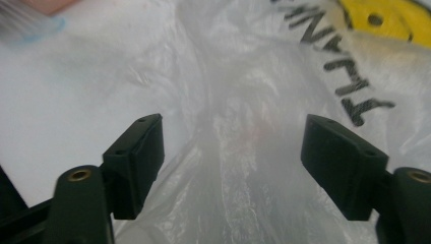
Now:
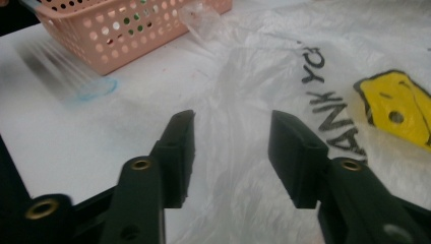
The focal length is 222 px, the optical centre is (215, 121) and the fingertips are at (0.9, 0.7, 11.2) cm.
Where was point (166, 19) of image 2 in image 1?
out of view
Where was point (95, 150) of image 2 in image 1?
[41, 84]
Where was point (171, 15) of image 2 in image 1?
out of view
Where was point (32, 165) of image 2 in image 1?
out of view
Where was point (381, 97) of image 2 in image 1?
[358, 0]
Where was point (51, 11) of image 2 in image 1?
out of view
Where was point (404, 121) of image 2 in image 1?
[383, 23]
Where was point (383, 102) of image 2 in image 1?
[361, 5]
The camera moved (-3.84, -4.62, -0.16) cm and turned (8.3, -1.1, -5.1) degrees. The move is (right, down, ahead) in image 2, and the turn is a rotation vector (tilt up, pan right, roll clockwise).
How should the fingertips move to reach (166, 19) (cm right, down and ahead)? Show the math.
Same point in image 1: out of view, so can't triangulate
Depth by eye ≈ 31.3 cm
Right of the camera = (x − centre x) × depth ÷ focal length = (166 − 215) × 31.3 ÷ 222 = -6.9 cm
Down from the camera = (y − centre y) × depth ÷ focal length = (19 − 121) × 31.3 ÷ 222 = -14.4 cm
Offset = (right, down, depth) − fingertips = (-6.9, -14.4, 31.3) − (0.9, 0.7, 11.2) = (-7.8, -15.1, 20.1) cm
Between the fingers? no
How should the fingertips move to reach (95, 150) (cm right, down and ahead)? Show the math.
Same point in image 1: (41, 84)
Lens distortion: small
Without the rotation = (41, 84) rotated by (-8.3, 1.1, 5.1) degrees = (53, 102)
Disparity in y = 102 − 150 = -48 px
Pixels from centre = 102 − 121 = -19 px
Depth = (focal length × move down − pixels from centre × move ahead) ÷ disparity = (222 × (-4.62) − (-19) × (-0.16)) ÷ (-48) = (-1025.64 − 3.04) ÷ (-48) = -1028.68 ÷ (-48) = 21.4 cm
Right of the camera = (x − centre x) × depth ÷ focal length = (95 − 215) × 21.4 ÷ 222 = -11.6 cm
Down from the camera = (y − centre y) × depth ÷ focal length = (150 − 121) × 21.4 ÷ 222 = 2.8 cm
Offset = (right, down, depth) − fingertips = (-11.6, 2.8, 21.4) − (0.9, 0.7, 11.2) = (-12.5, 2.1, 10.2) cm
Between the fingers? no
